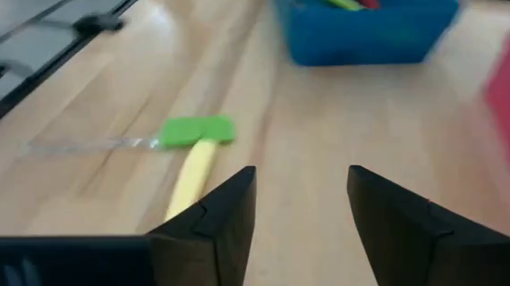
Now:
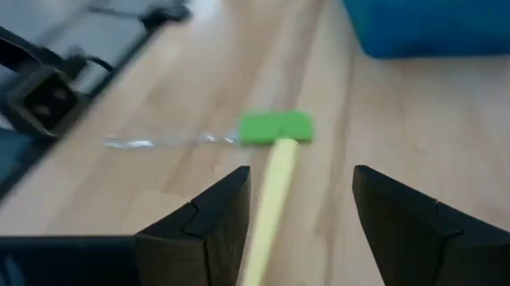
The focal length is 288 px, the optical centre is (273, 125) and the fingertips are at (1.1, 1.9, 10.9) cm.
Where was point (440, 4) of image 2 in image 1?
[357, 16]
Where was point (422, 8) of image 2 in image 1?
[341, 20]
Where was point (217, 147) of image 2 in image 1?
[136, 151]
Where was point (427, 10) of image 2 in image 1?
[345, 22]
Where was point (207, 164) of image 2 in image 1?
[125, 167]
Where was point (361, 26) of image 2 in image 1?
[289, 37]
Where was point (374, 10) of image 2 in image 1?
[294, 21]
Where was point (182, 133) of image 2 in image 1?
[102, 138]
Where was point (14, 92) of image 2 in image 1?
out of view
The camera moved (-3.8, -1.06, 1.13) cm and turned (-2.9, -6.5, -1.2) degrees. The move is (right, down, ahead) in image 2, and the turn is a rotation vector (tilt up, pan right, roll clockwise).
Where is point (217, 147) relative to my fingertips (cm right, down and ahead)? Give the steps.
Match in image 1: (136, 151)
Lens distortion: small
With the camera's turn undone = (136, 151) rotated by (2.9, 6.5, 1.2) degrees = (174, 133)
Shift in x = 174 - 217 = -43 px
Pixels from centre = 174 - 273 = -99 px
Depth = (focal length · move right - pixels from centre · move ahead) / shift = (288 · (-3.8) - (-99) · 1.13) / (-43) = (-1094.4 - (-111.87)) / (-43) = -982.53 / (-43) = 22.8 cm
Right of the camera = (x - centre x) · depth / focal length = (217 - 273) · 22.8 / 288 = -4.4 cm
Down from the camera = (y - centre y) · depth / focal length = (147 - 125) · 22.8 / 288 = 1.7 cm
Offset = (right, down, depth) - fingertips = (-4.4, 1.7, 22.8) - (1.1, 1.9, 10.9) = (-5.5, -0.2, 11.9) cm
Is that point where the fingertips would close? no
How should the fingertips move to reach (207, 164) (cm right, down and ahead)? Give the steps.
Match in image 1: (125, 167)
Lens distortion: small
With the camera's turn undone = (125, 167) rotated by (2.9, 6.5, 1.2) degrees = (164, 148)
Shift in x = 164 - 207 = -43 px
Pixels from centre = 164 - 273 = -109 px
Depth = (focal length · move right - pixels from centre · move ahead) / shift = (288 · (-3.8) - (-109) · 1.13) / (-43) = (-1094.4 - (-123.17)) / (-43) = -971.23 / (-43) = 22.6 cm
Right of the camera = (x - centre x) · depth / focal length = (207 - 273) · 22.6 / 288 = -5.2 cm
Down from the camera = (y - centre y) · depth / focal length = (164 - 125) · 22.6 / 288 = 3.1 cm
Offset = (right, down, depth) - fingertips = (-5.2, 3.1, 22.6) - (1.1, 1.9, 10.9) = (-6.3, 1.2, 11.7) cm
Is that point where the fingertips would close? no
